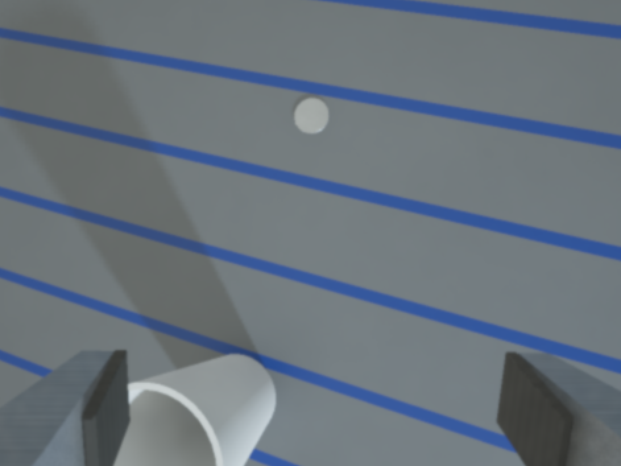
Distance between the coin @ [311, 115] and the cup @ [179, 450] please Estimated: 21.3 centimetres.
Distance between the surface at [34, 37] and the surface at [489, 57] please Estimated: 31.9 centimetres.
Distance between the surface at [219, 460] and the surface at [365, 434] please Estimated: 12.4 centimetres.
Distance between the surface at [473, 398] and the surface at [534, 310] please Estimated: 6.0 centimetres.
